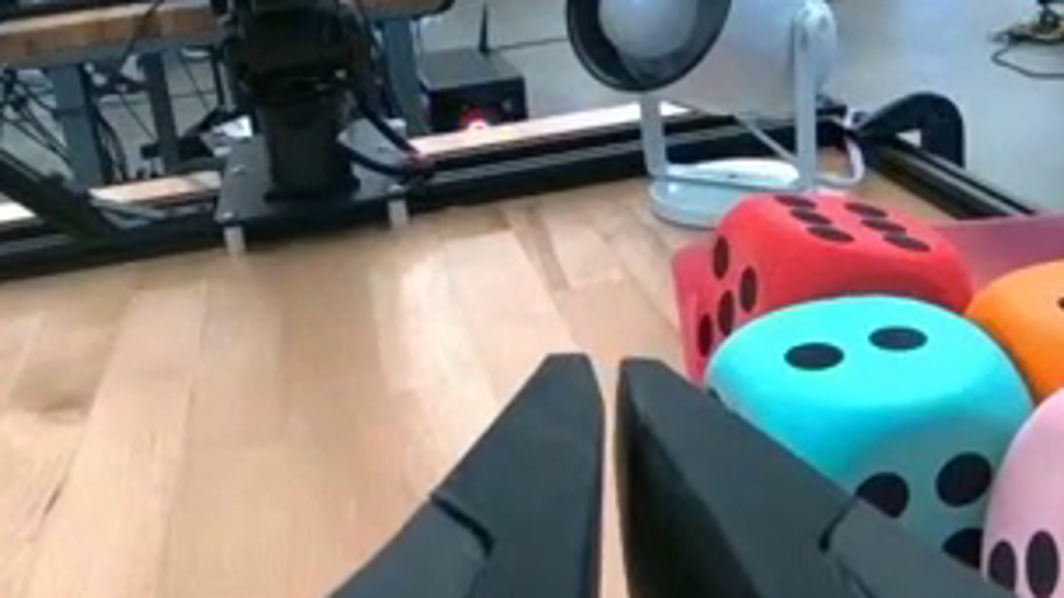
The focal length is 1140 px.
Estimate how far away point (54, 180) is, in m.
0.724
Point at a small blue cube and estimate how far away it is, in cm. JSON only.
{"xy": [869, 375], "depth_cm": 32.4}
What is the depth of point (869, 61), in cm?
424.2
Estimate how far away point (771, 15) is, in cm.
62.7
